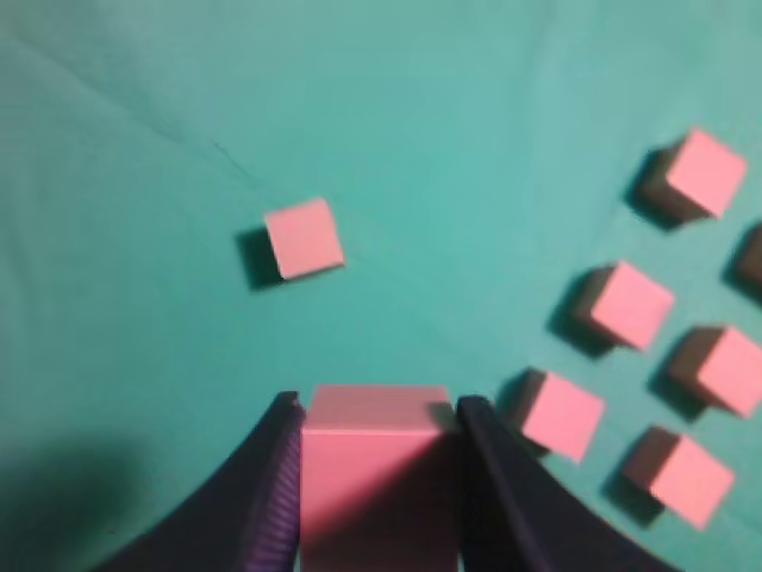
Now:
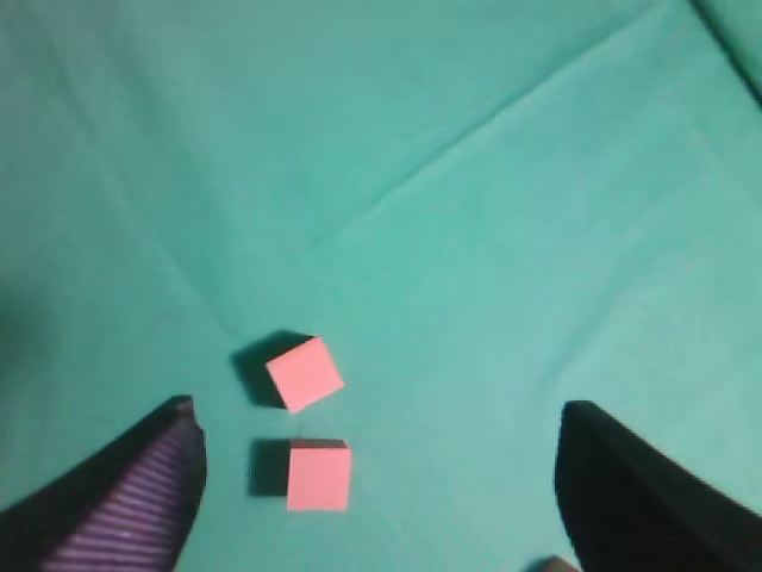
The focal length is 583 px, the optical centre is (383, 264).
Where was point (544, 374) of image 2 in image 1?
[523, 61]
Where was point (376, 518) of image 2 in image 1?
[385, 262]
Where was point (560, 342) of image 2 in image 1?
[531, 21]
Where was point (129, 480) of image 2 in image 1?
on the gripper
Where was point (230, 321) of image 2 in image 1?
[162, 110]
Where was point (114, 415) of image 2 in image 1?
[82, 238]
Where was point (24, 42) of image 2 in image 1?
out of view
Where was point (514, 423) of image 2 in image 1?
[504, 122]
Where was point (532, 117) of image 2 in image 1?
out of view
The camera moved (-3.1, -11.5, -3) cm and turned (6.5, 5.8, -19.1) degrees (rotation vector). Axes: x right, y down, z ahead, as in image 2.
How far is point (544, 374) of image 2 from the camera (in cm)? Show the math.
Same point in image 1: (523, 61)
Lens distortion: small
With the camera's turn undone = (523, 61) rotated by (-6.5, -5.8, 19.1) degrees = (505, 179)
Disparity in y = 179 - 374 = -195 px
Pixels from centre = 179 - 264 = -85 px
Depth = (focal length · move down - pixels from centre · move ahead) / disparity = (583 · (-11.5) - (-85) · (-3)) / (-195) = (-6704.5 - 255) / (-195) = -6959.5 / (-195) = 35.7 cm
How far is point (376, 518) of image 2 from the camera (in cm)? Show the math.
Same point in image 1: (385, 262)
Lens distortion: small
With the camera's turn undone = (385, 262) rotated by (-6.5, -5.8, 19.1) degrees = (316, 318)
Disparity in y = 318 - 518 = -200 px
Pixels from centre = 318 - 264 = 54 px
Depth = (focal length · move down - pixels from centre · move ahead) / disparity = (583 · (-11.5) - 54 · (-3)) / (-200) = (-6704.5 - (-162)) / (-200) = -6542.5 / (-200) = 32.7 cm
